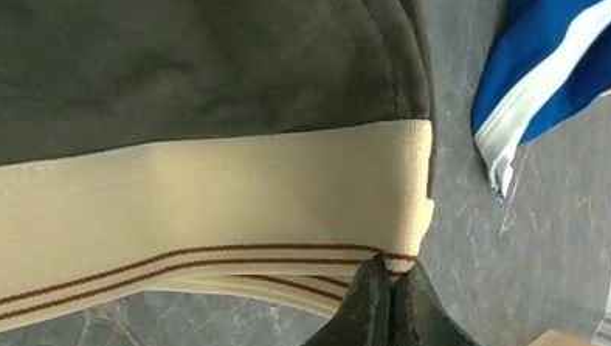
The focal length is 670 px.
Q1. How much distance lies between the point at (466, 194) and the tan waistband at (58, 231), point to point?
a) 0.487 m b) 0.073 m c) 0.258 m d) 0.137 m
A1. c

Q2. How much distance lies between the point at (394, 286) and the point at (590, 337), point to point?
a) 0.361 m b) 0.174 m c) 1.546 m d) 0.747 m
A2. d

Q3. How much distance lies between the point at (296, 245) and the point at (304, 96), point to point?
a) 0.050 m b) 0.035 m
A3. b

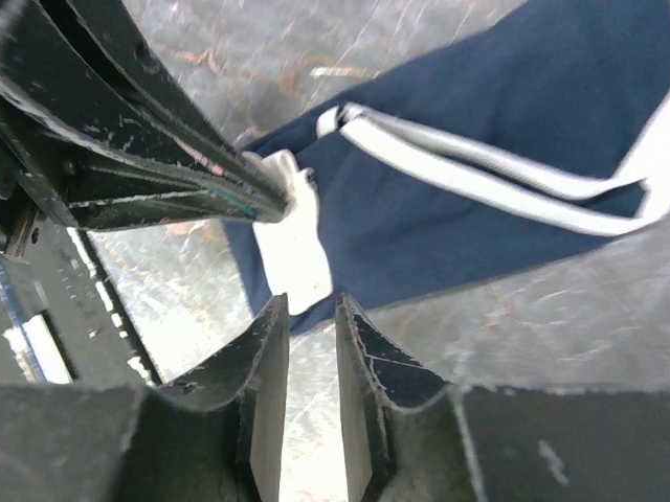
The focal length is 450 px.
Q4. How much distance lies between the point at (80, 87) and the underwear at (504, 126), point to point?
a) 0.145 m b) 0.086 m
A4. a

Q5. How much distance lies between the point at (627, 60) and the point at (259, 185), point to point?
a) 0.142 m b) 0.250 m
A5. a

Q6. How much distance lies between the point at (499, 369) and the point at (335, 480), point to point?
a) 0.040 m b) 0.086 m
A6. b

